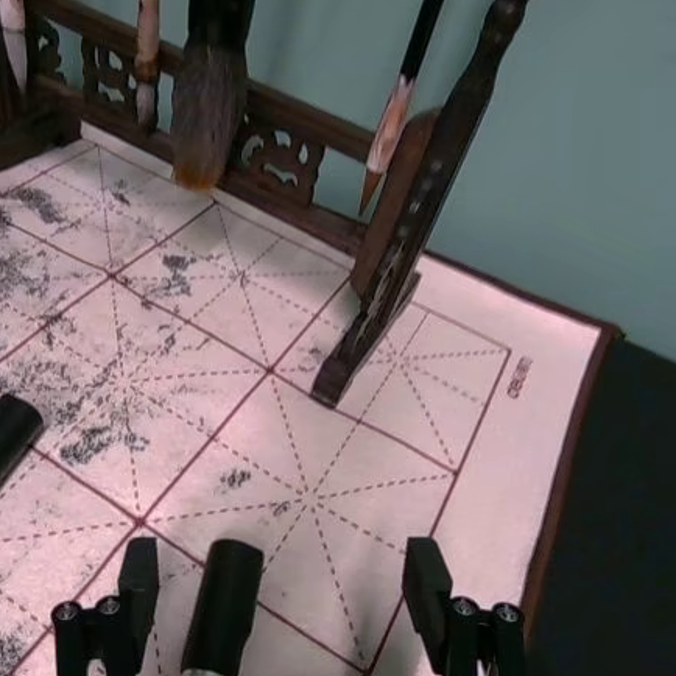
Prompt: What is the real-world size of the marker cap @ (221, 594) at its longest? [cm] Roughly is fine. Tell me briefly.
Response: The span of the marker cap @ (221, 594) along its longest direction is 4 centimetres.

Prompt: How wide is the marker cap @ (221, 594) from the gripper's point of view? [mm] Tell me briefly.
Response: The physical width of the marker cap @ (221, 594) comes out to 19 millimetres.

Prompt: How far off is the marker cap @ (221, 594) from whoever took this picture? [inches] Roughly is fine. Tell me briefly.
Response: The marker cap @ (221, 594) is at a depth of 8 inches.

